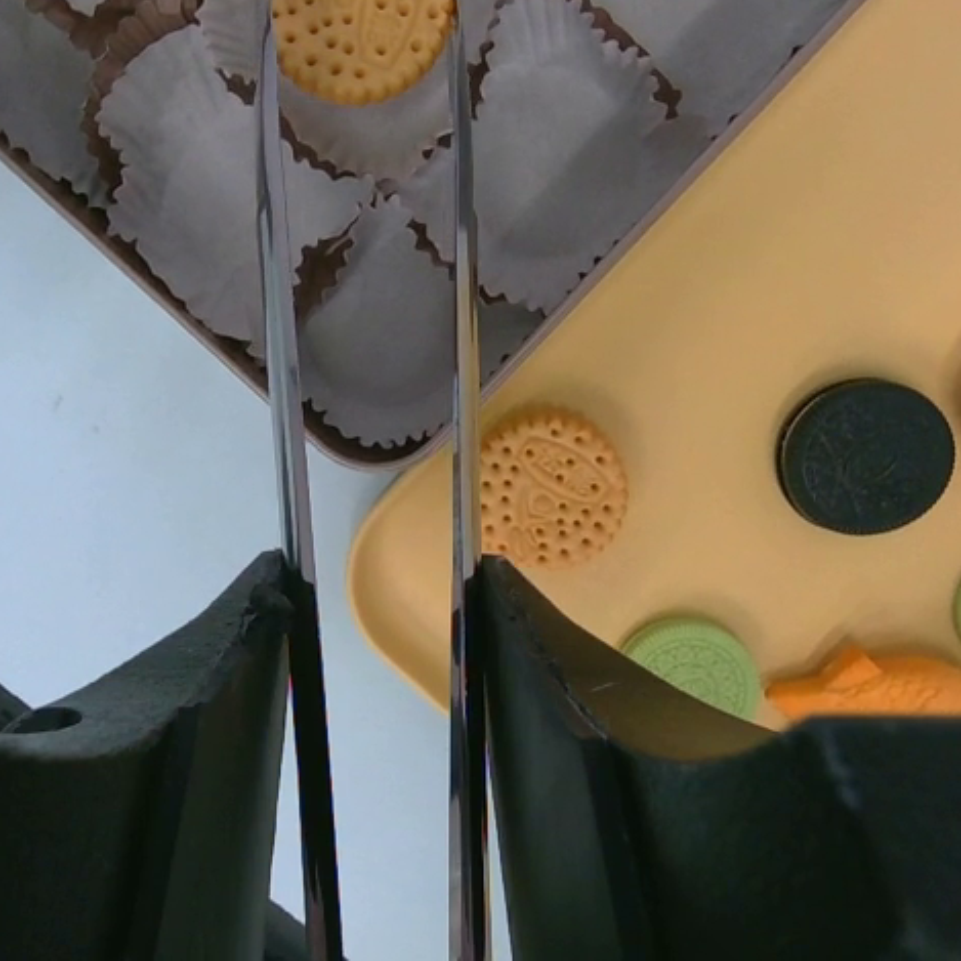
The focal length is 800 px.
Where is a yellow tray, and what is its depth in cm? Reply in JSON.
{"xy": [859, 238], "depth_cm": 22.7}
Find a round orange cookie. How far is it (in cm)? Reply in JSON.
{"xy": [554, 490], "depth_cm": 23.8}
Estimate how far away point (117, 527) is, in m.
0.268
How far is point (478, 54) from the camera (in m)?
0.205
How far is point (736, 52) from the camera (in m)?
0.214
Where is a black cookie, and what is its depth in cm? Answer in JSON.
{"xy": [863, 460], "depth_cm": 22.7}
